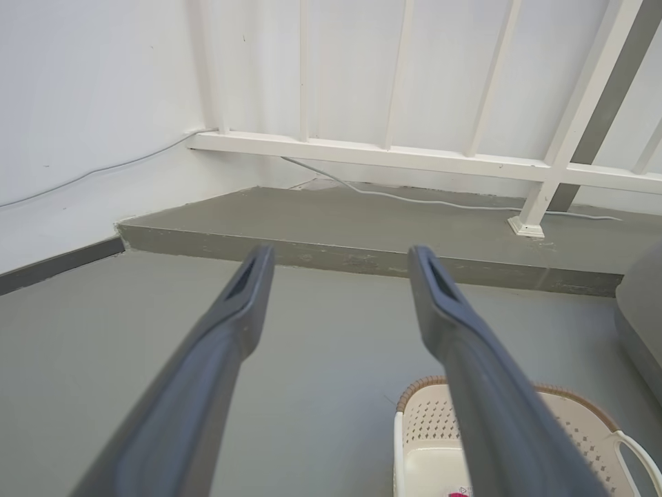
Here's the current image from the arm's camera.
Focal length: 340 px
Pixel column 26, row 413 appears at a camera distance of 505 mm.
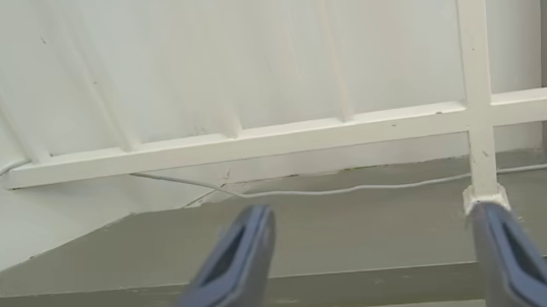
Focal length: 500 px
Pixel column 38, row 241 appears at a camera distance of 1064 mm.
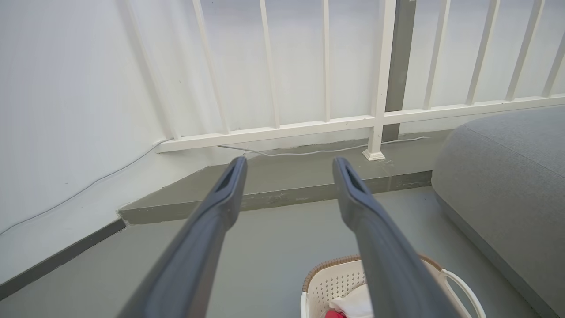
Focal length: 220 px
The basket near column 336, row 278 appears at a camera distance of 460 mm.
